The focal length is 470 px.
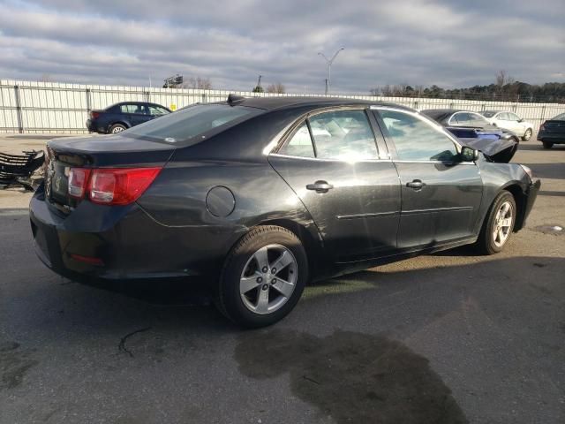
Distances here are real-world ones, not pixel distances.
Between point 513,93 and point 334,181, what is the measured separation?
195 feet

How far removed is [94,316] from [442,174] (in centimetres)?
305

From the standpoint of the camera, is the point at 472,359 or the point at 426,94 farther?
the point at 426,94

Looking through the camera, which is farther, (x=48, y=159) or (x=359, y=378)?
(x=48, y=159)

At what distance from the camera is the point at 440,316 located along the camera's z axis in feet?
11.5

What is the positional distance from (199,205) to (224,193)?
187 millimetres

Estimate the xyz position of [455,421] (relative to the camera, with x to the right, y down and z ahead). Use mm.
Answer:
(860, 1040, 2340)

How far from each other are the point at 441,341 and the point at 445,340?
0.11 ft

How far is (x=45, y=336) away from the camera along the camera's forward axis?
3.06 m

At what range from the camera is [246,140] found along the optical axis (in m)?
3.15

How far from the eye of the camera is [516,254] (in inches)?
199

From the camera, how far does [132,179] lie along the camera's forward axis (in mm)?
2732

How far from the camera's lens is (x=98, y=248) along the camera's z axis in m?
2.72

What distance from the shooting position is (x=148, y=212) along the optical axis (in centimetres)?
274

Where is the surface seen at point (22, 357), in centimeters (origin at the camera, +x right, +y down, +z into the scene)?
(-154, 86, 280)

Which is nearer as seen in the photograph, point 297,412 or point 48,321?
point 297,412

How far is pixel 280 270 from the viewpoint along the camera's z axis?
3.23m

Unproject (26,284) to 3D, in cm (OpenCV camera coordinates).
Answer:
(-209, 59, 384)

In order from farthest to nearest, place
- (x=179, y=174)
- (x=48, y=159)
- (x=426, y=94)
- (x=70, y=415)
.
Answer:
(x=426, y=94) → (x=48, y=159) → (x=179, y=174) → (x=70, y=415)

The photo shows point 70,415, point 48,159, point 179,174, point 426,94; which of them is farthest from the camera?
point 426,94

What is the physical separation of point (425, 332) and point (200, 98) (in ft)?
85.1

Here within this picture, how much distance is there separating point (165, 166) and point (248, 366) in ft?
4.22

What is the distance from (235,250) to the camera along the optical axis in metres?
2.98
